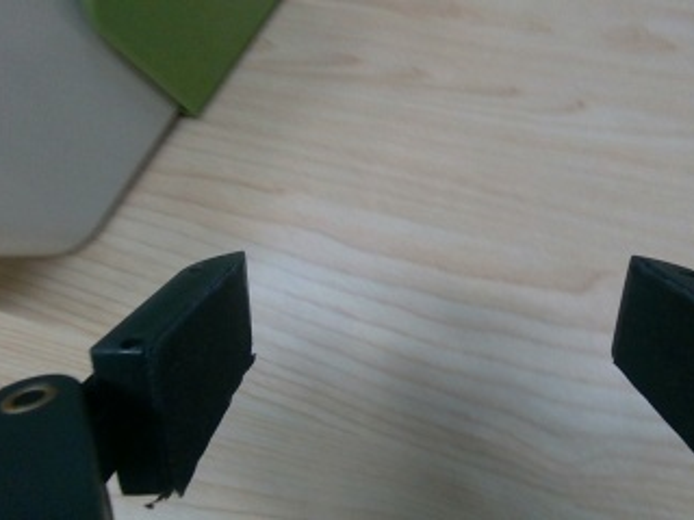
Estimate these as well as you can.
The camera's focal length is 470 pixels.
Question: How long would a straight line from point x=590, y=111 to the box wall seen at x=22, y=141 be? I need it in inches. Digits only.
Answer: 9.2

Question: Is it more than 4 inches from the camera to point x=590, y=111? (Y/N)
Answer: Y.

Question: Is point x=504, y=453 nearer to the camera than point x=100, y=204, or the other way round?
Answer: point x=504, y=453

